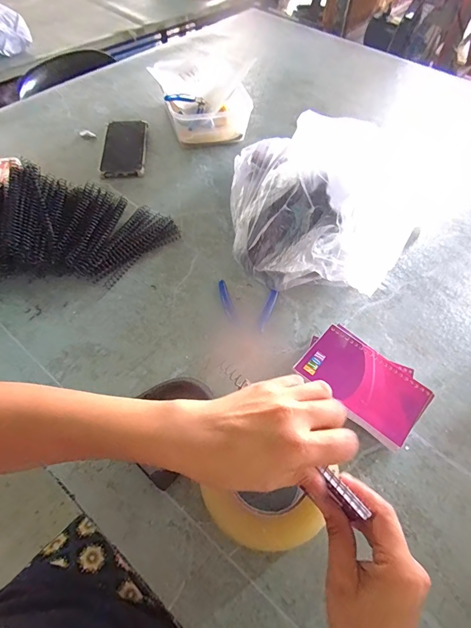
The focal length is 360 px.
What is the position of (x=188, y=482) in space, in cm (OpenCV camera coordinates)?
(-5.0, 17.7, 37.6)

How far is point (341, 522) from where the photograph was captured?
0.27 meters

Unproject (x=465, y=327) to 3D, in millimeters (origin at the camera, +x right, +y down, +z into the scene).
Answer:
(318, 18, 497)

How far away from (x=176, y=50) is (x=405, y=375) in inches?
40.85

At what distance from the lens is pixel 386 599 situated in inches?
8.81

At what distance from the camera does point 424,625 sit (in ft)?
1.04

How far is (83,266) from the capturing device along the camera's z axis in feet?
1.69

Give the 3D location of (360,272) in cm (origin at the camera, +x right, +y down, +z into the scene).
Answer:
(14.9, -5.0, 42.8)

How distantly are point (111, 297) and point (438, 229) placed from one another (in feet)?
1.77

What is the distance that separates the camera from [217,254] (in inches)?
21.84

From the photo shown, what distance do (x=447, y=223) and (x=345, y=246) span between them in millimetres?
297

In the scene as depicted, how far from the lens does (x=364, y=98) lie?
0.91 m

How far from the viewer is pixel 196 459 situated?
233 mm

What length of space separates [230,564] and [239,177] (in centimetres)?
55.1

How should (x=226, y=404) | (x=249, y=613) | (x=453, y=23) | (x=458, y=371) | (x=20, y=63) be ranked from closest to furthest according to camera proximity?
1. (x=226, y=404)
2. (x=249, y=613)
3. (x=458, y=371)
4. (x=20, y=63)
5. (x=453, y=23)

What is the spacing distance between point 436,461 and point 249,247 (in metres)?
0.35

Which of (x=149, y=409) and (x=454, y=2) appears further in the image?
(x=454, y=2)

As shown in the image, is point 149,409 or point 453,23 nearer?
point 149,409

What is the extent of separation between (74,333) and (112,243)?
0.15m

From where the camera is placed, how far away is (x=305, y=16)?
86.29 inches

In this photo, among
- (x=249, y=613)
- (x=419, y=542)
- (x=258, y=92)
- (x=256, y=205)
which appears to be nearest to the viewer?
(x=249, y=613)

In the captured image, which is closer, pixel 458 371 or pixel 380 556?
pixel 380 556

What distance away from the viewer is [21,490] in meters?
1.14
